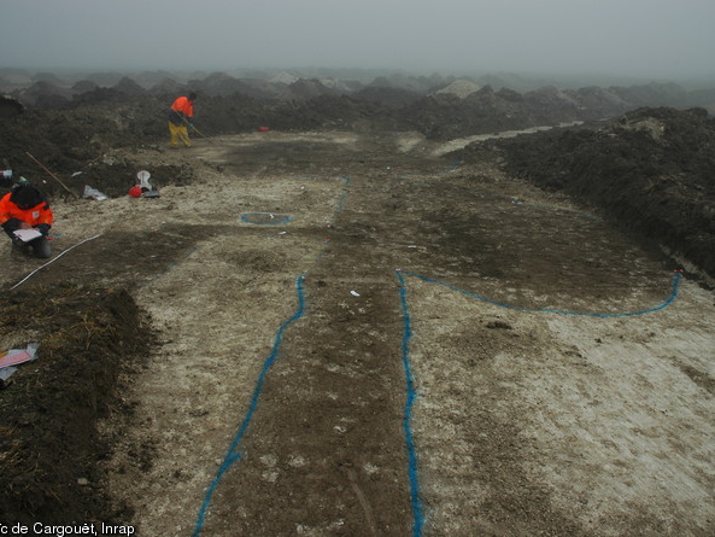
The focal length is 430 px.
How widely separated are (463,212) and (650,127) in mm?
8051

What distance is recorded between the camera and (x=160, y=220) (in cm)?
962

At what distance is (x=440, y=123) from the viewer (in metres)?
23.4

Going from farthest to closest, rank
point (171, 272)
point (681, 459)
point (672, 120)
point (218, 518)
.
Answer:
point (672, 120)
point (171, 272)
point (681, 459)
point (218, 518)

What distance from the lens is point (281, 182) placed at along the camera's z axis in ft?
42.4

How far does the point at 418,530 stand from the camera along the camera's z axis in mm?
3373

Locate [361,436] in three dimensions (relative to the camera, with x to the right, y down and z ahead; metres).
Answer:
(0.03, 1.63, 4.21)

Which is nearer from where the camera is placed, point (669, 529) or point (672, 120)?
point (669, 529)

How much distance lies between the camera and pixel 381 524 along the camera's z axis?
3.39 meters

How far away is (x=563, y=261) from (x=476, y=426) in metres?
5.17

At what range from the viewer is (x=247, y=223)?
9.60 meters

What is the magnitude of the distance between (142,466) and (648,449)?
15.6 ft

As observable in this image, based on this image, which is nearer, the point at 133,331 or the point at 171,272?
the point at 133,331

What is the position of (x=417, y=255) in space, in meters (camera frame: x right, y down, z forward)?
(1.17, -0.26, 8.39)

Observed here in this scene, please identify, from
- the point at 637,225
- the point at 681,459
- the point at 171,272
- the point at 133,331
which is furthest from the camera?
the point at 637,225

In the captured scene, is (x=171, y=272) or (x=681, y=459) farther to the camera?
(x=171, y=272)

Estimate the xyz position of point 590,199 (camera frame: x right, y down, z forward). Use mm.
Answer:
(6358, -1880, 11796)

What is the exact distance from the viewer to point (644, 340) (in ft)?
19.6

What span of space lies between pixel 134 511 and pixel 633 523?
4.00 meters

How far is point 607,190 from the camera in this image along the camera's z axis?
11444 mm

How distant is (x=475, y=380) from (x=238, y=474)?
277cm

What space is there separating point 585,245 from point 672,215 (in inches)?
75.7

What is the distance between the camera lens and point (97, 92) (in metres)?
24.6
